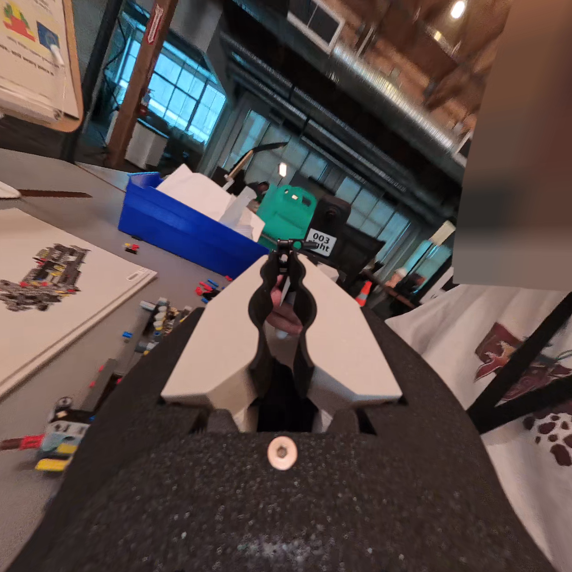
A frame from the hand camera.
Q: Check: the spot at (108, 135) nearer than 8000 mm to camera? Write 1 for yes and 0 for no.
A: 1
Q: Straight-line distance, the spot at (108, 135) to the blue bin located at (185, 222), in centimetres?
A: about 514.9 cm
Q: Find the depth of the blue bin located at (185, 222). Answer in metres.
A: about 0.456 m
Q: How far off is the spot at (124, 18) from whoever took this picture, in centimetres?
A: about 414.7 cm
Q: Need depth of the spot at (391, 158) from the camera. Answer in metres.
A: about 4.793 m
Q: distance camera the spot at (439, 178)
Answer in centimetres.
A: about 480.1 cm
